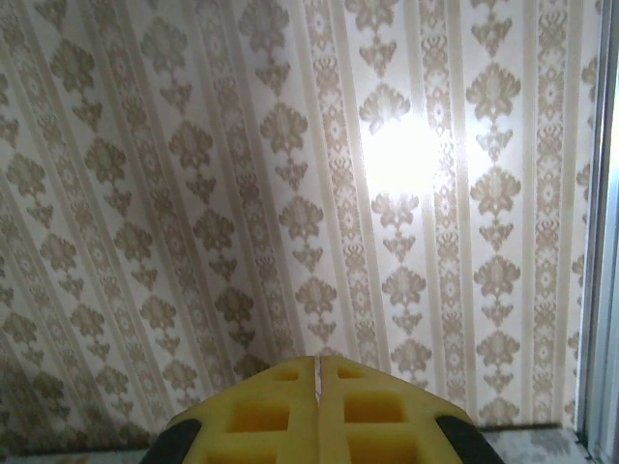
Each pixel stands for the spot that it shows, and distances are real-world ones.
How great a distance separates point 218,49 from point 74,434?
81.0 cm

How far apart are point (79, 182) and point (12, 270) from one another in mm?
228

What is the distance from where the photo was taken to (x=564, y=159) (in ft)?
1.67

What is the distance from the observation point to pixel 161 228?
1.978ft

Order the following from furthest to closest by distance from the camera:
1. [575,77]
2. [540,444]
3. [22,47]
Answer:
[540,444]
[22,47]
[575,77]

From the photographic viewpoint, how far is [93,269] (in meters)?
0.64

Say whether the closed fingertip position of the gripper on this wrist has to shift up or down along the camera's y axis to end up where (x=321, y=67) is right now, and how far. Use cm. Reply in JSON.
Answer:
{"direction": "up", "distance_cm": 25.4}

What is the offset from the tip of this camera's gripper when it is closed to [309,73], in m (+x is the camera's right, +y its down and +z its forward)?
(-0.006, -0.247, 0.411)

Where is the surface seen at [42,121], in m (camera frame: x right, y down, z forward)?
(-0.406, -0.166, 0.561)

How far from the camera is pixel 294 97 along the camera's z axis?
20.32 inches

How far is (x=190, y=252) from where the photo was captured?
0.61 metres

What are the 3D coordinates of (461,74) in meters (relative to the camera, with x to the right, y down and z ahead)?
(0.194, -0.204, 0.487)

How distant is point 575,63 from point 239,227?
0.51 m

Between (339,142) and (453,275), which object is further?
(453,275)

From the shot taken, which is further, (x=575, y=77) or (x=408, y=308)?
(x=408, y=308)

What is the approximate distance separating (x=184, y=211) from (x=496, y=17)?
503 mm

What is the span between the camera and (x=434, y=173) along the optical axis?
1.747ft

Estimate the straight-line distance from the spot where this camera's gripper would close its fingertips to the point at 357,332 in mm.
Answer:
559

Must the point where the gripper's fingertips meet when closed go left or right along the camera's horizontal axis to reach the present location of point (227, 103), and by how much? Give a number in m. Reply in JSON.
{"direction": "left", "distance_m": 0.120}

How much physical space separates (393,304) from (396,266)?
2.69 inches

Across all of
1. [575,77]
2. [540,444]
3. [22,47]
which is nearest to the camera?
[575,77]

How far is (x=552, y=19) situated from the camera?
45.6 centimetres

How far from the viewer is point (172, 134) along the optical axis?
55.0cm

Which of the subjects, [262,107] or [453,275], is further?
[453,275]

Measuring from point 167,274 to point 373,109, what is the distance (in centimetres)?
41.9

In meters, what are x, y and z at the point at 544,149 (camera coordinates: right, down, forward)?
(0.314, -0.112, 0.507)

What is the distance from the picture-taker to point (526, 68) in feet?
1.56
